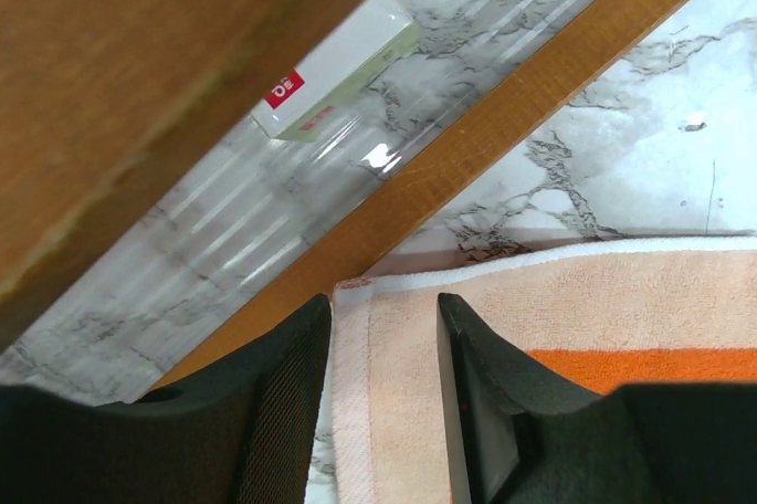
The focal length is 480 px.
Need the left-right offset of the towel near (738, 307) wrt the fingertips. I need it in cm. No need to be exact. Count right as positive.
Answer: +15
How far in front of the tool tip does the towel sit along the approach axis, ignoring sideways offset? I need it in cm. No need to be exact.
Answer: 3
